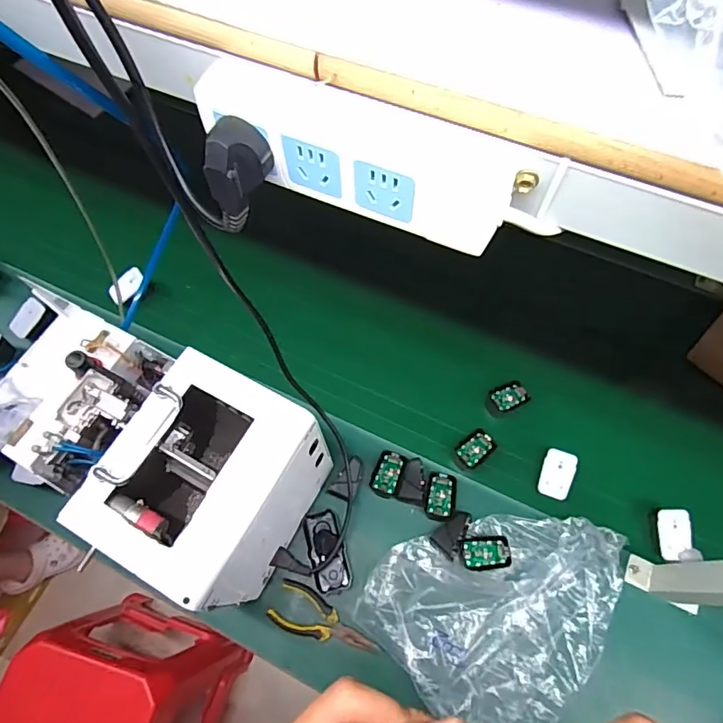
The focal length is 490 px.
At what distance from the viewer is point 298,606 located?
26.43 inches

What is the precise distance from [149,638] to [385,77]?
1.47 metres

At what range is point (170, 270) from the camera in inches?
33.80

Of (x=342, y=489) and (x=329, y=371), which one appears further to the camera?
(x=329, y=371)

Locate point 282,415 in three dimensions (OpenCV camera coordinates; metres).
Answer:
(-0.083, 0.057, 0.507)

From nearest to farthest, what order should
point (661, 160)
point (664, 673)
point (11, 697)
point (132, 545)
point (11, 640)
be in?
1. point (661, 160)
2. point (132, 545)
3. point (664, 673)
4. point (11, 697)
5. point (11, 640)

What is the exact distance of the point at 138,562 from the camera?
0.45 m

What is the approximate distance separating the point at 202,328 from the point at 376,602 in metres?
0.55

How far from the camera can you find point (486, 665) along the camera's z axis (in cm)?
62.7

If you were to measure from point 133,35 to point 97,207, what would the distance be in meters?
0.56

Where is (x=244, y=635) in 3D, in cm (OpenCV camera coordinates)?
(-15.7, 36.9, 65.4)

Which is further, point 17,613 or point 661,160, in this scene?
point 17,613

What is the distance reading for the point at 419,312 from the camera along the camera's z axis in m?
0.80

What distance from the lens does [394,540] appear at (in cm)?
71.3

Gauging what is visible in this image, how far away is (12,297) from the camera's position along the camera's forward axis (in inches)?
34.92

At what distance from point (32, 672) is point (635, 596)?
3.258 feet

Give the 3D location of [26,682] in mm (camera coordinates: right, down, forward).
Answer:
(-582, 558, 843)

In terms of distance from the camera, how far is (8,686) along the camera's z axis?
2.763 feet

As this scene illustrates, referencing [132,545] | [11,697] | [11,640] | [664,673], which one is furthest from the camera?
[11,640]

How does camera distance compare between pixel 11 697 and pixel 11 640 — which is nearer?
pixel 11 697

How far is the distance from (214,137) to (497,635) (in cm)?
67.2

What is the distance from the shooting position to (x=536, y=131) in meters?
0.22

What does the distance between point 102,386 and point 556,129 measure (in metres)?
0.58
